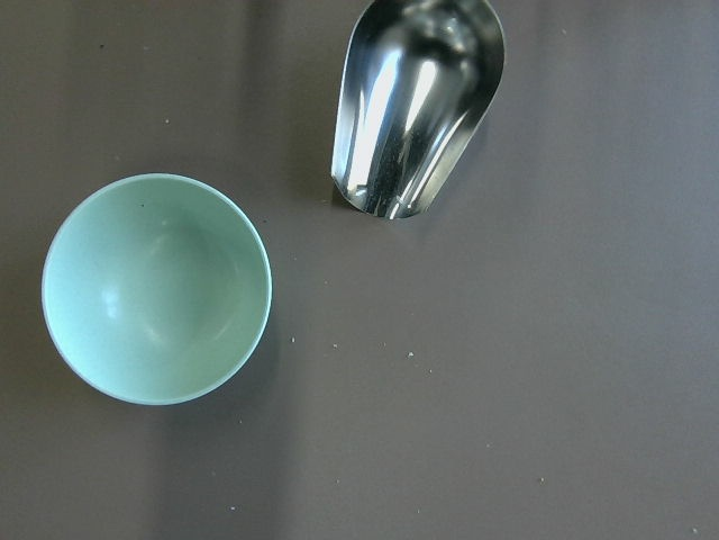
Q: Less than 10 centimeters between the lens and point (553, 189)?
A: no
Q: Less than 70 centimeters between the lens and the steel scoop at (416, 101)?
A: yes
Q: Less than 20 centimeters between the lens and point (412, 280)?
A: no
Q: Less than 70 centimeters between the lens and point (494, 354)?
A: yes
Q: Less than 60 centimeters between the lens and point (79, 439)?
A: yes
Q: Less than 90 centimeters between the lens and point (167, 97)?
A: yes
